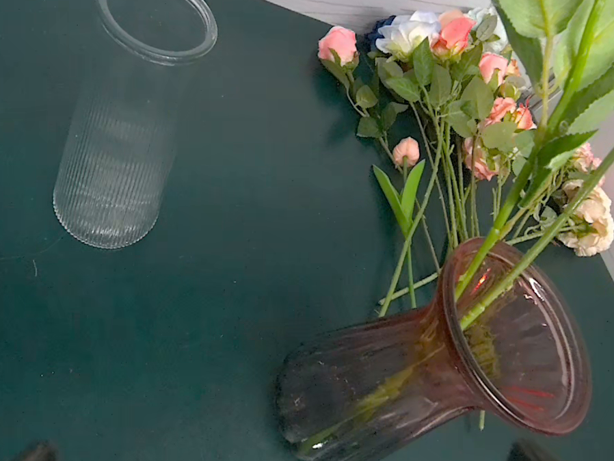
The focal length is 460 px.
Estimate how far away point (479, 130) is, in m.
0.649
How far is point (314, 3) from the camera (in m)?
0.659
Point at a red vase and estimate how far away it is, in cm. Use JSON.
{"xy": [377, 380], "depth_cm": 28.6}
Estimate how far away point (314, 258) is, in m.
0.475
